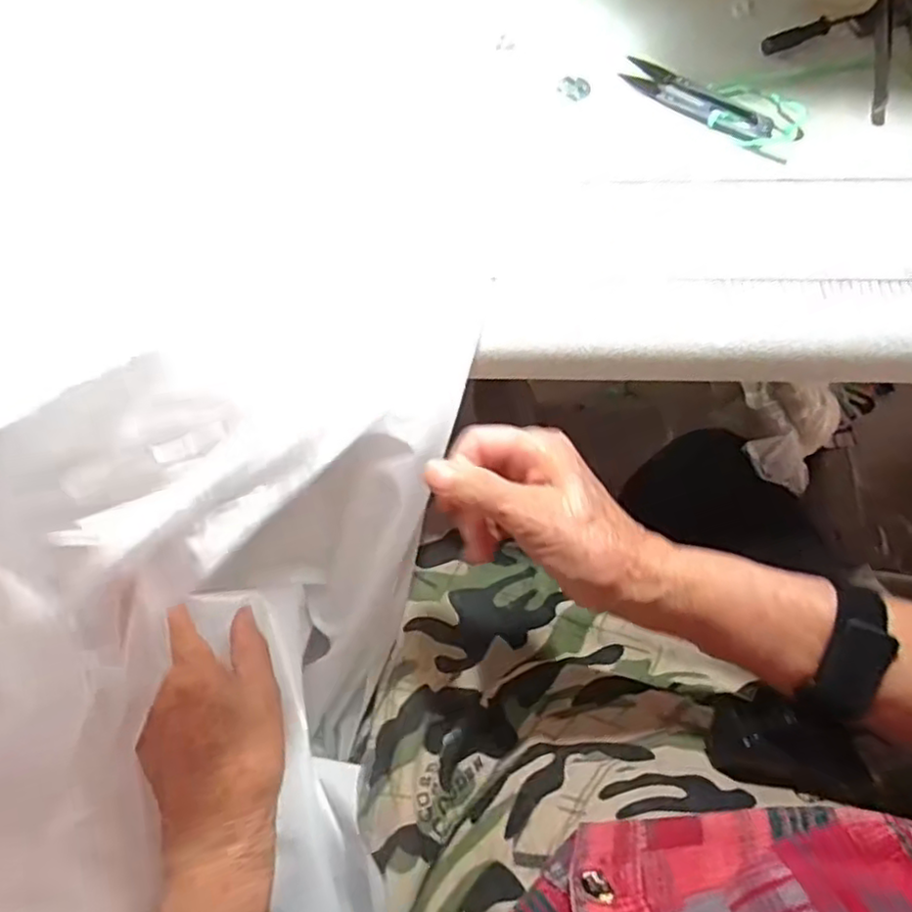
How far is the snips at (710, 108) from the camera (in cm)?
39.3
